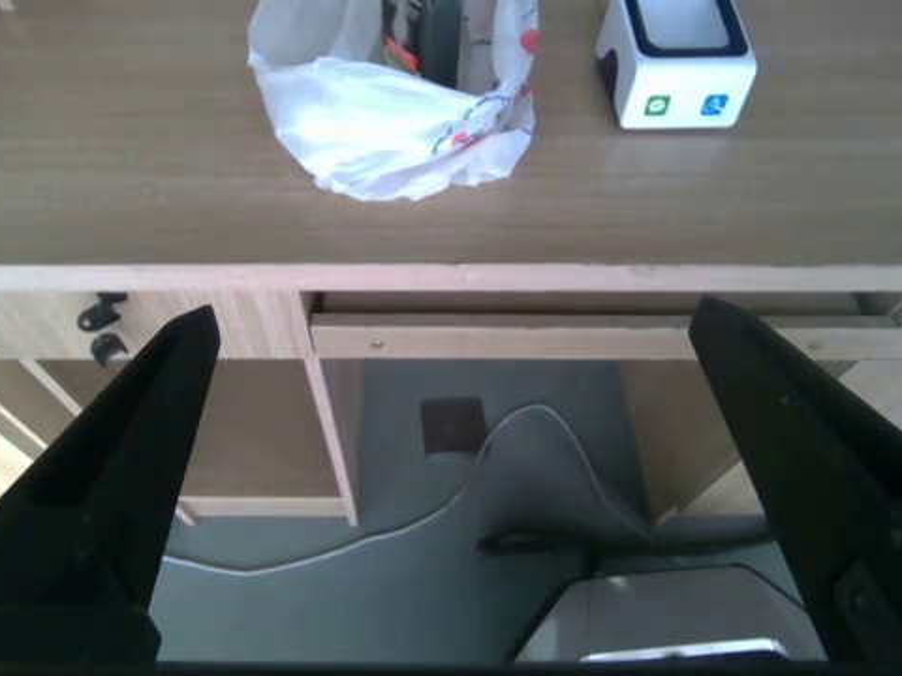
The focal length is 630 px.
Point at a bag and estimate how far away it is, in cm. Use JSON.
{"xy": [391, 138], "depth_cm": 41.4}
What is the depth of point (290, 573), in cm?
98.5
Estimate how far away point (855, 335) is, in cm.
52.6
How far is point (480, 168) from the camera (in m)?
0.45
